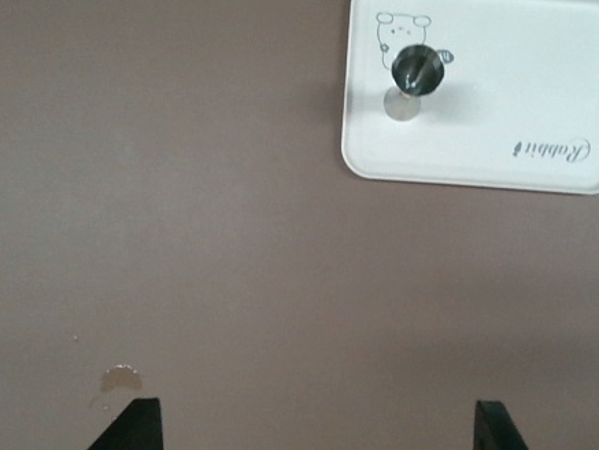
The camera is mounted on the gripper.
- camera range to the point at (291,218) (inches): 23
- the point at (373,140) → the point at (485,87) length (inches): 5
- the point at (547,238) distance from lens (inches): 22
